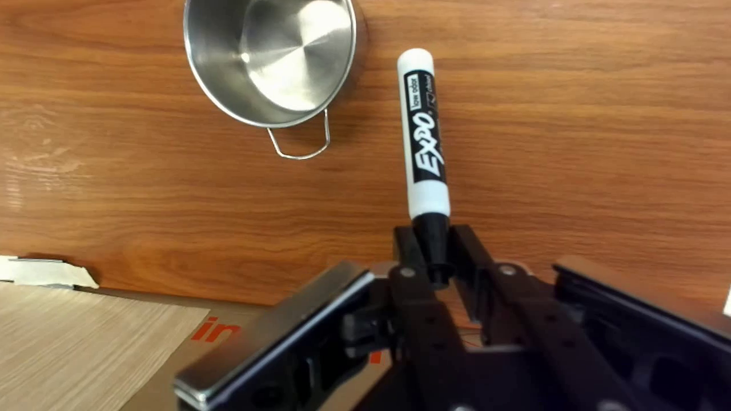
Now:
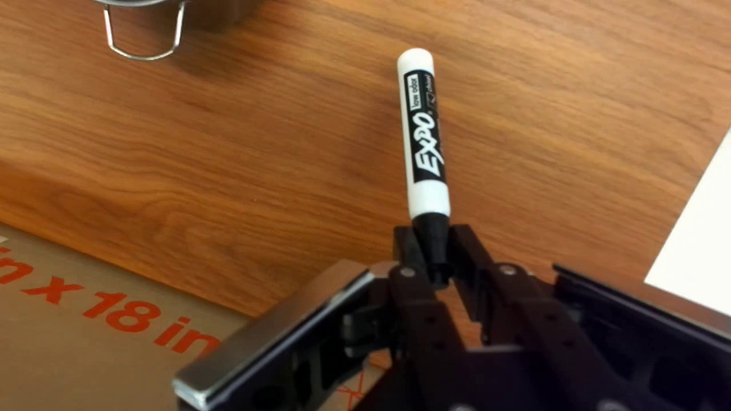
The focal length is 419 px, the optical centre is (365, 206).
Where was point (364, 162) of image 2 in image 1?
[476, 175]
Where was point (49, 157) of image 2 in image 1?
[225, 240]
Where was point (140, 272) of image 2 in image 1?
hidden
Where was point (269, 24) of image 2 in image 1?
[370, 90]
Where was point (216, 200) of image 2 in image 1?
[361, 238]
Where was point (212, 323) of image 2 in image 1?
hidden
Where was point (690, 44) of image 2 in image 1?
out of view
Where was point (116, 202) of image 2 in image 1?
[283, 260]
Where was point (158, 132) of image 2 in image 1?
[303, 198]
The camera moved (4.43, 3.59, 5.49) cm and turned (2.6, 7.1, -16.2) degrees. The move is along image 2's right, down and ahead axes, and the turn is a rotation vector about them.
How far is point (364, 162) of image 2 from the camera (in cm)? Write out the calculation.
Match in image 1: (476, 175)
Lens distortion: small
With the camera's turn undone = (476, 175) rotated by (-2.6, -7.1, 16.2) degrees = (424, 219)
Parallax in x = 424 - 364 = 60 px
Pixels from centre = 424 - 365 = 59 px
Depth = (focal length × move right - pixels from centre × move ahead) / parallax = (419 × 4.43 - 59 × 5.49) / 60 = (1856.17 - 323.91) / 60 = 1532.26 / 60 = 25.5 cm
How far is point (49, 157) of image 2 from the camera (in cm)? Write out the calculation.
Match in image 1: (225, 240)
Lens distortion: small
With the camera's turn undone = (225, 240) rotated by (-2.6, -7.1, 16.2) degrees = (158, 211)
Parallax in x = 158 - 49 = 109 px
Pixels from centre = 158 - 365 = -207 px
Depth = (focal length × move right - pixels from centre × move ahead) / parallax = (419 × 4.43 - (-207) × 5.49) / 109 = (1856.17 - (-1136.43)) / 109 = 2992.6 / 109 = 27.5 cm
